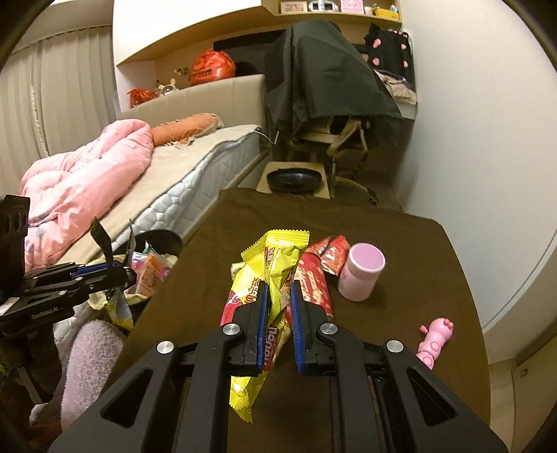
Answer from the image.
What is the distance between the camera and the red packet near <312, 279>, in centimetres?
24.3

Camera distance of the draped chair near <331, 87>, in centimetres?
76.5

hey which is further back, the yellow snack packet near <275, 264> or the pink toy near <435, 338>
pink toy

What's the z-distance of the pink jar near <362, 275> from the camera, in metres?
0.252

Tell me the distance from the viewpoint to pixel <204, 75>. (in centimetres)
113.8

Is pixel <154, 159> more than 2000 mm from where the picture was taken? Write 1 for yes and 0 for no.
0

